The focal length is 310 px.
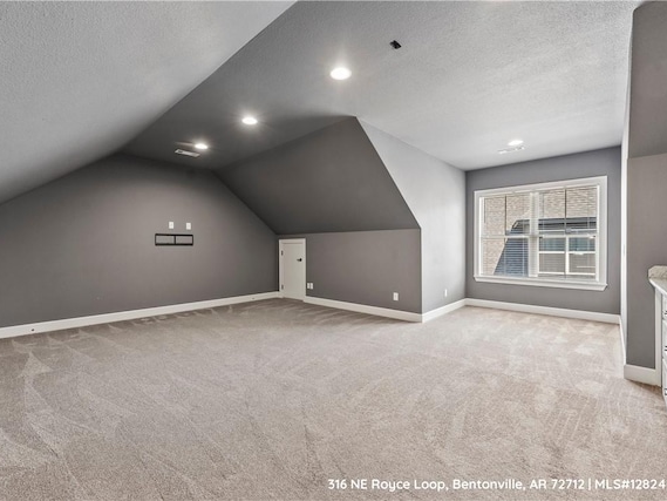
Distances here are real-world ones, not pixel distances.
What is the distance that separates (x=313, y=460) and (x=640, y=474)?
171cm

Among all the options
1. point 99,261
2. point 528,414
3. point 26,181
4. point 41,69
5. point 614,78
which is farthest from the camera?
point 99,261

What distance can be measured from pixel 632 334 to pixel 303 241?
5.11 metres

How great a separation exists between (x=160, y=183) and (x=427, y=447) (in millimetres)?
5521

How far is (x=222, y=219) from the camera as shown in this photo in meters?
6.24

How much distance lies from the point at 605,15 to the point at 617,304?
4.37m

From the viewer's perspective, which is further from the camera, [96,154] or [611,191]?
[611,191]

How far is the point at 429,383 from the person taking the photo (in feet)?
9.09

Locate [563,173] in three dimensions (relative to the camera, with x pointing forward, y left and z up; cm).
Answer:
(521, -370, 125)

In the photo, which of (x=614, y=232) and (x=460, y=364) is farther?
(x=614, y=232)

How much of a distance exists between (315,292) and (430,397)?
13.4ft

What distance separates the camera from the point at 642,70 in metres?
2.31

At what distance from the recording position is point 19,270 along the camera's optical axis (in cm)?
410

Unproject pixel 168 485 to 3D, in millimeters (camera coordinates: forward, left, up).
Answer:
(1559, 836, -1181)

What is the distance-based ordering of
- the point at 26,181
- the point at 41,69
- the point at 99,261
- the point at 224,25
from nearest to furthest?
the point at 41,69 → the point at 224,25 → the point at 26,181 → the point at 99,261

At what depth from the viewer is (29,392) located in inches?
98.4

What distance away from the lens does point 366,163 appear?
4.32m

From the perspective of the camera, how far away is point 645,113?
8.33 ft

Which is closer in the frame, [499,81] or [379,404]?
[379,404]

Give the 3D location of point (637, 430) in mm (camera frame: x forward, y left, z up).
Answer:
(2091, -1946, -1152)

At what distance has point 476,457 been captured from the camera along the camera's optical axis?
181 centimetres

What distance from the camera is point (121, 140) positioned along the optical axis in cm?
385

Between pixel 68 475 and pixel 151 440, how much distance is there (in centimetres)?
41
